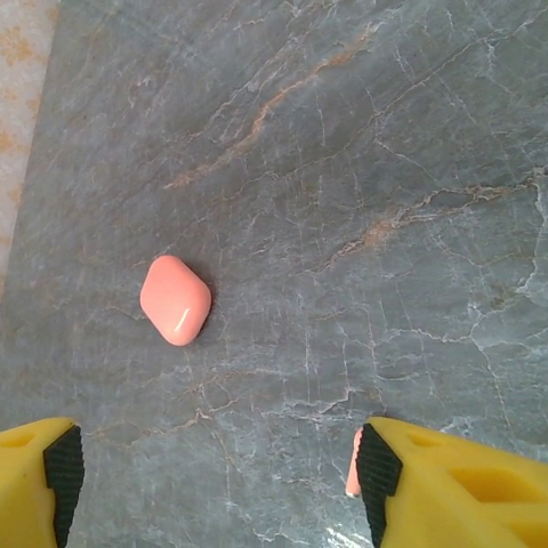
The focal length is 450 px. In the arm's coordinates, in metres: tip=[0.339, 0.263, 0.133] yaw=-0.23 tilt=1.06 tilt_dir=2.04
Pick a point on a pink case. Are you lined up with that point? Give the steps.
Pink case: pixel (176, 299)
Going straight down, the gripper lands at: (452, 419)
Gap right in the picture ≈ -0.146 m
Gap up in the picture ≈ 0.066 m
Picture right, in the arm's axes = (cos(yaw), sin(yaw)) = (cos(-0.23), sin(-0.23)) = (0.974, -0.228)
Picture up, in the arm's axes = (-sin(yaw), cos(yaw)) = (0.228, 0.974)
Move = gap right × picture right + gap up × picture up = -0.146 × (0.974, -0.228) + 0.066 × (0.228, 0.974) = (-0.127, 0.098) m
New position = tip + move = (0.339, 0.263) + (-0.127, 0.098) = (0.212, 0.361) m
Length of the move = √((-0.127)² + 0.098²) = 0.160 m
Lined up (within 0.02 m)? 0.160 ≥ 0.02, so no
